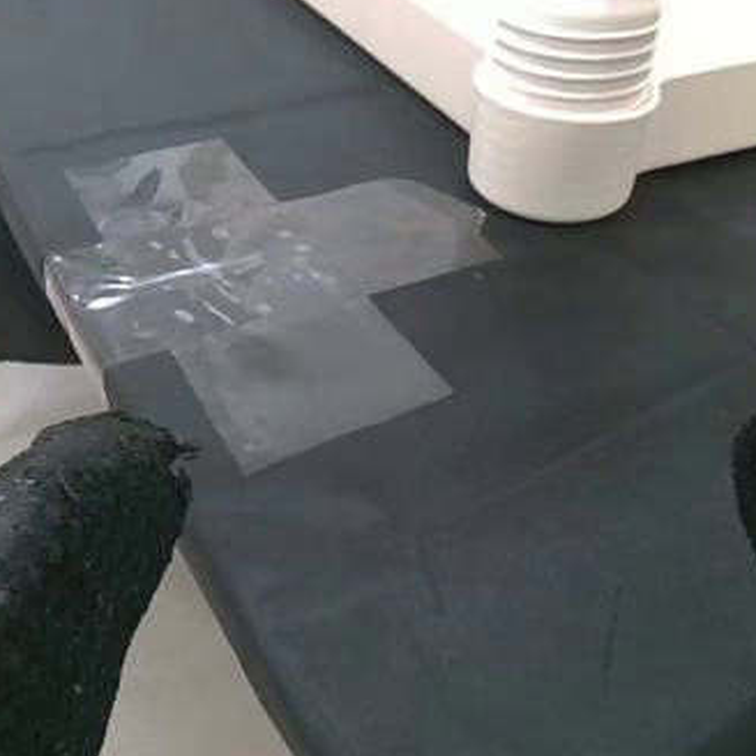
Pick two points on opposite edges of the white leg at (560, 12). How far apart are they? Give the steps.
Physical span ~ 4.2 cm
Edge pixels: (503, 7), (657, 22)
Span in pixels = sqrt((657 - 503)**2 + (22 - 7)**2) = 155 px
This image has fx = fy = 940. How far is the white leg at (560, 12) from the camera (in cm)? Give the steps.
Depth = focal length * physical span / span in pixels = 940 * 4.2 / 155 = 25.5 cm
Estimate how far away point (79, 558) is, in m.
0.076
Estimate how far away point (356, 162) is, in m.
0.318
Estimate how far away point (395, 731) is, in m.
0.157
